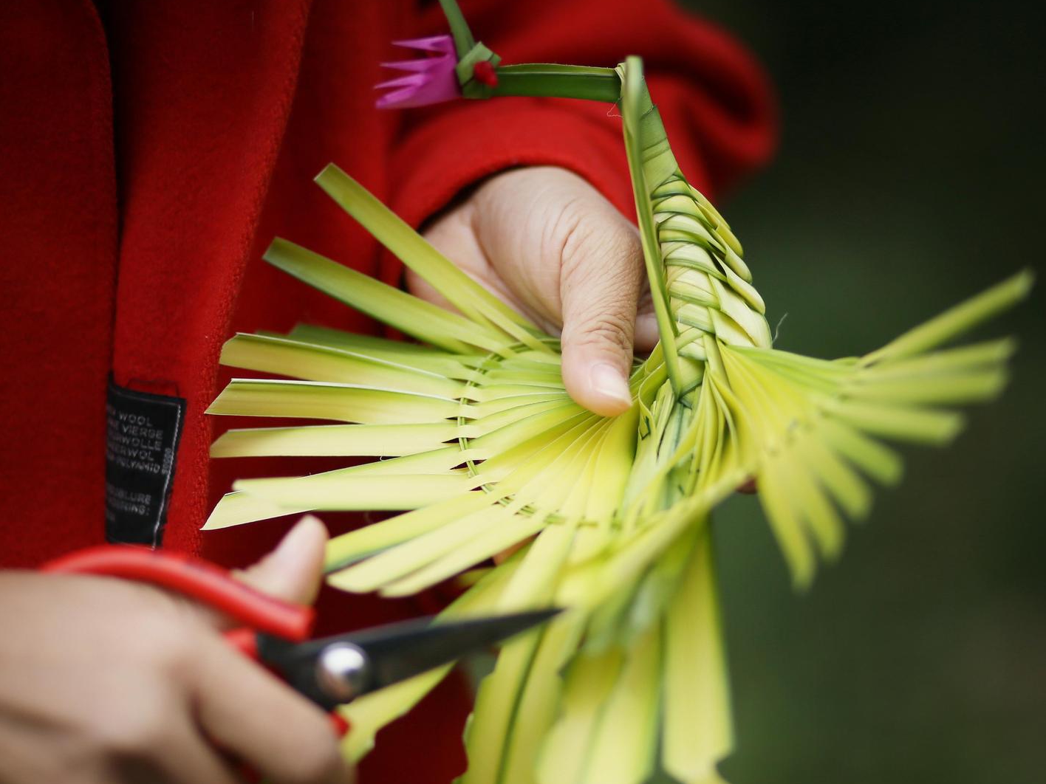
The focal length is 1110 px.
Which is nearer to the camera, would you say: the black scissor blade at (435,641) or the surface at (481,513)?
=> black scissor blade at (435,641)
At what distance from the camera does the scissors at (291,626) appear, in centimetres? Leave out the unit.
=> 33.0
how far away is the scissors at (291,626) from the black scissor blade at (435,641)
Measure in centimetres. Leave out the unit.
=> 4.3
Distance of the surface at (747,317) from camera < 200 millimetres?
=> no
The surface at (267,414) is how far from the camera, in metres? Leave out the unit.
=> 0.441
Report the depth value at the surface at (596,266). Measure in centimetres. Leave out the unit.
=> 47.3
